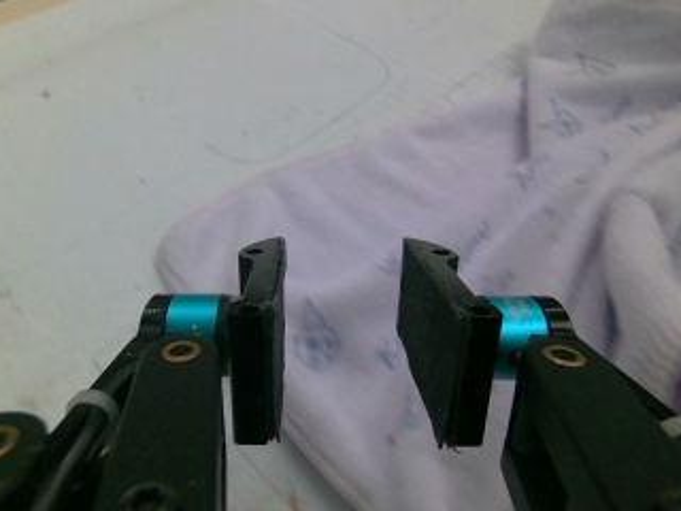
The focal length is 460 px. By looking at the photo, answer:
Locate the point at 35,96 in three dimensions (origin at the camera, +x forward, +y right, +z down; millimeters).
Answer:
(265, -187, -97)

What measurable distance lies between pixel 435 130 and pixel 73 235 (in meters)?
0.208

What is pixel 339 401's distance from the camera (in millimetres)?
182

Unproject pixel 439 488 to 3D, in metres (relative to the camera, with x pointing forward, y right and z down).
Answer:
(0.169, 0.035, 0.084)

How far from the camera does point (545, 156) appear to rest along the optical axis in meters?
0.268

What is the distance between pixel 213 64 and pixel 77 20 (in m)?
0.118

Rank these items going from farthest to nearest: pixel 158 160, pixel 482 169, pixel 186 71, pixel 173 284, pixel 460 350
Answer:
pixel 186 71, pixel 482 169, pixel 158 160, pixel 173 284, pixel 460 350

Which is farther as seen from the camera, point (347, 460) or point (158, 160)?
point (158, 160)

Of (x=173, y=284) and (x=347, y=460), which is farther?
(x=173, y=284)

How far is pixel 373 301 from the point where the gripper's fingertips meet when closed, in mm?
98

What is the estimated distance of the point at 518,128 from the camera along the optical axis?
0.957ft

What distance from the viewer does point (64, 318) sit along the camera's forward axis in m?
0.186

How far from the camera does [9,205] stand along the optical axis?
0.216 metres

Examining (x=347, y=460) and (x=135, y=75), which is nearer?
(x=347, y=460)

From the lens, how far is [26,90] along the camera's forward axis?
268 millimetres

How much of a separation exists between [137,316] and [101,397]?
137 mm

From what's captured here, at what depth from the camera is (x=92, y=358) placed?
0.178 m

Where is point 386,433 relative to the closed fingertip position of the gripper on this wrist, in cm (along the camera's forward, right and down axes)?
(6.4, 1.8, 6.0)

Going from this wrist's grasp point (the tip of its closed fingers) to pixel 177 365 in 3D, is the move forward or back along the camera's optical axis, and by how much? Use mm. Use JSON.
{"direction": "back", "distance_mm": 48}

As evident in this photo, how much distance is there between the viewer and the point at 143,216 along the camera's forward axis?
22.2cm

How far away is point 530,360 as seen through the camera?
74 mm

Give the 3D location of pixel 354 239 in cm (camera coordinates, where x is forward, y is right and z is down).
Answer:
(22.8, 0.6, -0.8)

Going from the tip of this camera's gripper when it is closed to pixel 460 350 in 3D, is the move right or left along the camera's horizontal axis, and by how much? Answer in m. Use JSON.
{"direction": "right", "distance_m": 0.021}

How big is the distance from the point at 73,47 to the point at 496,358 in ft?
1.120

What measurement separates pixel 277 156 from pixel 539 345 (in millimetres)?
204

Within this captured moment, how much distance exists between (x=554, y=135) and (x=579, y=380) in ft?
0.804

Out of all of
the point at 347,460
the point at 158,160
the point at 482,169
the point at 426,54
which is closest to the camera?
the point at 347,460
